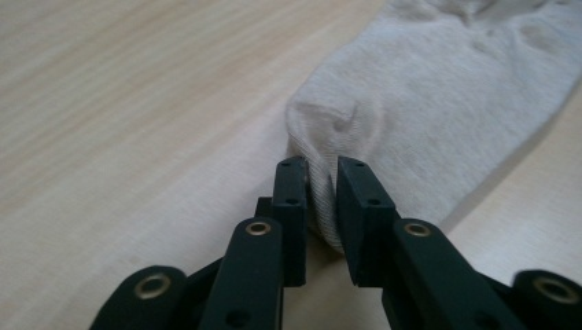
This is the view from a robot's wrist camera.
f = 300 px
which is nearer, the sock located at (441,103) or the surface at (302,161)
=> Should be the surface at (302,161).
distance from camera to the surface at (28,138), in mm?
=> 132 mm or so.
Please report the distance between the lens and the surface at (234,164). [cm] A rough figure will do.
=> Depth: 13 cm.
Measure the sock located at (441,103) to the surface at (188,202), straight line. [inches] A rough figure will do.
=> approx 4 in
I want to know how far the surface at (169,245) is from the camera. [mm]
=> I'd estimate 112 mm.
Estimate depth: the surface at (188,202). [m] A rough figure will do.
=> Maybe 0.12 m.
